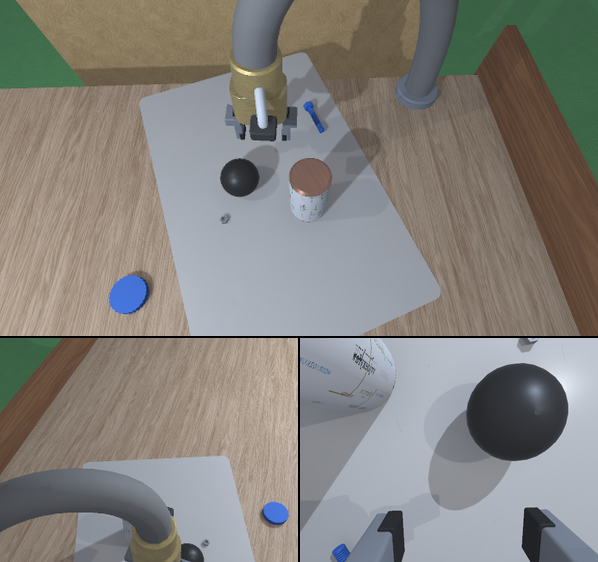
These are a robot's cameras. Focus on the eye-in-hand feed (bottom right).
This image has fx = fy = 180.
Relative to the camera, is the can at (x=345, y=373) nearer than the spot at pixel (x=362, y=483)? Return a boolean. true
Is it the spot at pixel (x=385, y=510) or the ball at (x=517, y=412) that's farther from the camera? the spot at pixel (x=385, y=510)
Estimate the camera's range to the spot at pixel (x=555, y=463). 18.3 cm
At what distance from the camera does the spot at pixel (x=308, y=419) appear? 16.4 cm
